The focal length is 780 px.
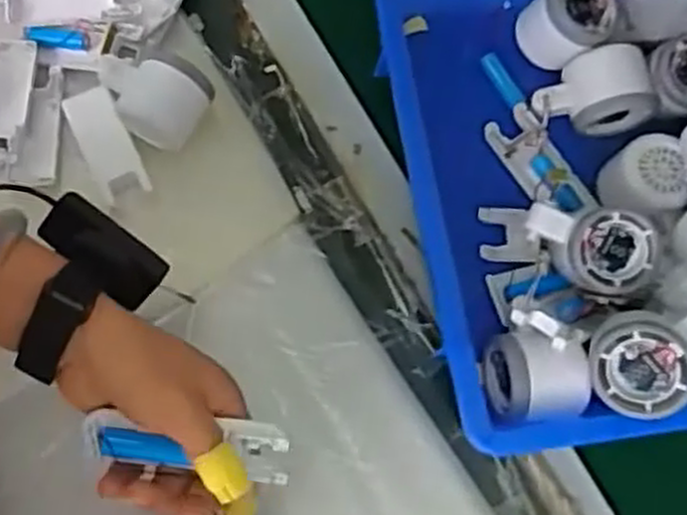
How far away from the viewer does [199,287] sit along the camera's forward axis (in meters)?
0.56

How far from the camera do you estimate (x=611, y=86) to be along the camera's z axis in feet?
2.02

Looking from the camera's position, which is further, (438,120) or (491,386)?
(438,120)

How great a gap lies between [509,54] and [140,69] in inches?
11.38

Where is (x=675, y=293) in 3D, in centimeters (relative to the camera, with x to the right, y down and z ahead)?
(21.8, 2.4, 55.9)

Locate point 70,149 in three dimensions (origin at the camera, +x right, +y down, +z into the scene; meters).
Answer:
(-0.207, -0.082, 0.571)

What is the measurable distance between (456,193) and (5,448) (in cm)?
39.0

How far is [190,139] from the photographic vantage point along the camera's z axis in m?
0.59

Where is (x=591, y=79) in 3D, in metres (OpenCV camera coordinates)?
(0.182, -0.134, 0.617)

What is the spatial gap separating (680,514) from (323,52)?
43.5 centimetres

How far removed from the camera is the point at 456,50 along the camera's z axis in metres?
0.64

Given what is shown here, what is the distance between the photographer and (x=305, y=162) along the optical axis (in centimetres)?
60.7

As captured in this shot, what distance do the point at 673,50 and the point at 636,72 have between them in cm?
3.0

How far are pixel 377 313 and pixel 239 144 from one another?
166mm

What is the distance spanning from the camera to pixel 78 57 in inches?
23.09

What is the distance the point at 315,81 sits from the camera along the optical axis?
25.17 inches

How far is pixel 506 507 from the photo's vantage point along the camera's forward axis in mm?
556

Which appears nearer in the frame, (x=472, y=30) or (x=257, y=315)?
(x=257, y=315)

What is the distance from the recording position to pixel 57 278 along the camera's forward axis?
371 millimetres

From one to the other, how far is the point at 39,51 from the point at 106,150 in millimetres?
103

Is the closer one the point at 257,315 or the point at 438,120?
the point at 257,315
